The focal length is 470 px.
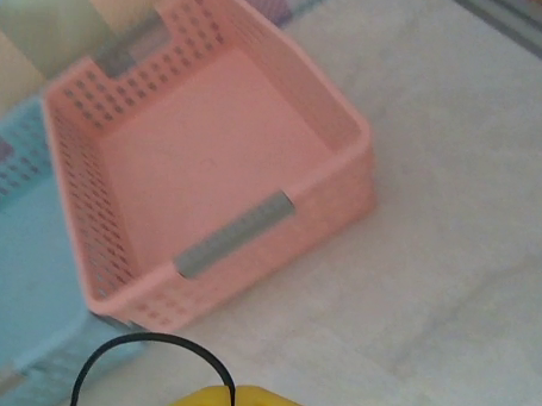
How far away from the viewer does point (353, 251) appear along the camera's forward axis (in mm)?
340

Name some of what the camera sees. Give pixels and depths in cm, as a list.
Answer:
- pink basket (266,247): 31.5 cm

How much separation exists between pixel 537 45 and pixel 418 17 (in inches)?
4.05

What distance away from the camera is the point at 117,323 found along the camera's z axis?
319mm

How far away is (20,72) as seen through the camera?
1.546 ft

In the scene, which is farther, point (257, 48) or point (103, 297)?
point (257, 48)

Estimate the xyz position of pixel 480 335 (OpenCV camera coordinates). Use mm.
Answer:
(122, 78, 281)

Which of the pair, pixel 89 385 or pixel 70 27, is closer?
pixel 89 385

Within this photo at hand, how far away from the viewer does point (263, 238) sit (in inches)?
11.95

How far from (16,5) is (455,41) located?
397 millimetres

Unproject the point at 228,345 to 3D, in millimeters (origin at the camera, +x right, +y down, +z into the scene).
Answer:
(-31, 104, 332)

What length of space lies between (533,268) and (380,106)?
178mm

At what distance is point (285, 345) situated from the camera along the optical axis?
31.7 cm

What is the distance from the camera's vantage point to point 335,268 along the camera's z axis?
0.337 m

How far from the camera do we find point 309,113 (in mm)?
395

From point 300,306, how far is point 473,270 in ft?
0.371

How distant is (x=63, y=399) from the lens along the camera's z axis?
349 mm

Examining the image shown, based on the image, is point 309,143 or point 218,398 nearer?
point 218,398
